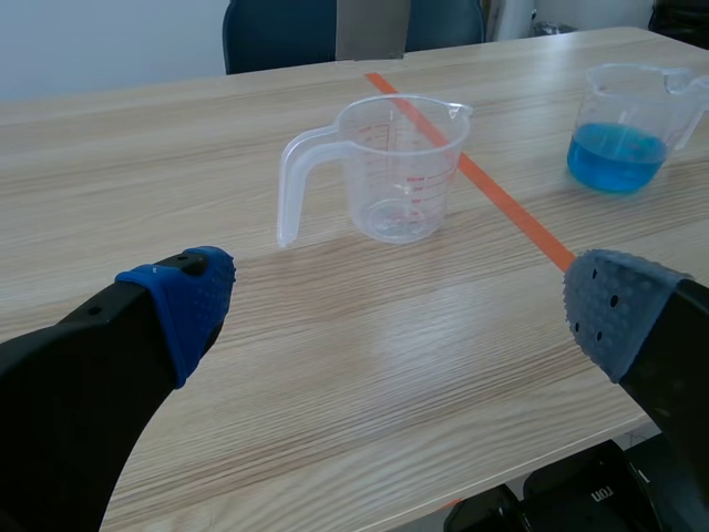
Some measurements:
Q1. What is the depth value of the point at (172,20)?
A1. 906 millimetres.

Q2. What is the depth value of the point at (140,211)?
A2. 378 millimetres.

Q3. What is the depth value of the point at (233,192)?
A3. 399 millimetres.

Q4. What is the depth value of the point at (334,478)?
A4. 216 millimetres.

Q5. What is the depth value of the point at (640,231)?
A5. 357 millimetres.

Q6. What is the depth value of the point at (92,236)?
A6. 353 millimetres.

